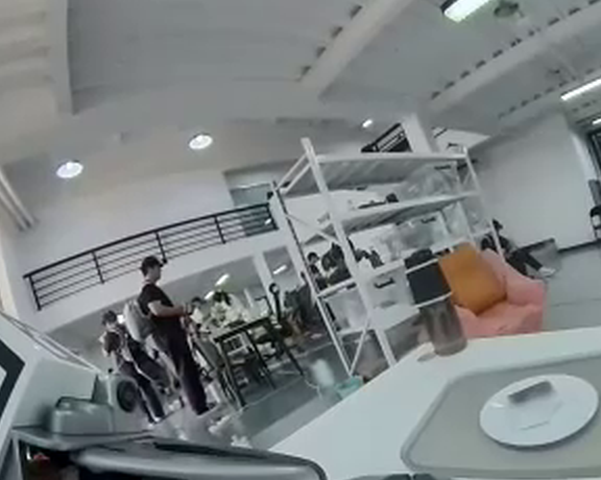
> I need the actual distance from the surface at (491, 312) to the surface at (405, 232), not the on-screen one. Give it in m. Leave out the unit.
1.17
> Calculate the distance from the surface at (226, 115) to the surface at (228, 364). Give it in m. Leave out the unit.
2.28
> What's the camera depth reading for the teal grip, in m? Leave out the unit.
Can't see any teal grip
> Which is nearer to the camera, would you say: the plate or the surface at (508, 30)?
plate
